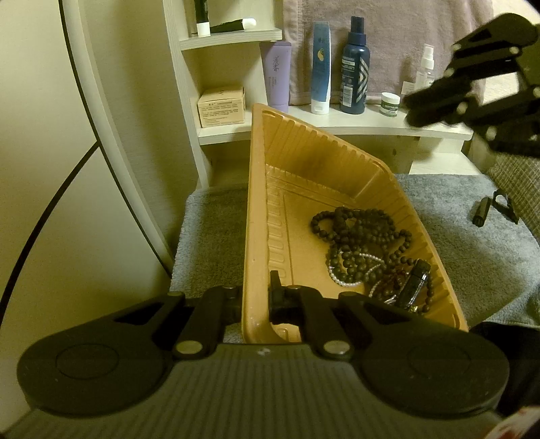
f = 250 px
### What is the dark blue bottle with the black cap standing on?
The dark blue bottle is standing on a white shelf.

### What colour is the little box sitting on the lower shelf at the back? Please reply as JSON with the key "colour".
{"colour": "yellowish tan"}

### What distance is the purple tube at x=277, y=73 from the camera at? Reply in plain English.
28.8 cm or so.

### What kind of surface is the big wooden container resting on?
It is resting on a surface covered with grey fabric.

### Please determine how far apart the surface at x=344, y=237 and the purple tube at x=277, y=73 are. Reply in plain English.
I'd say 22.0 cm.

### What's the camera depth reading for the surface at x=311, y=110? Reply in plain English.
Around 35.0 cm.

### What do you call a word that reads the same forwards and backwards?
A palindrome

### nearer the camera? the surface at x=215, y=252 or the surface at x=203, y=185
Reply in plain English.
That would be the surface at x=215, y=252.

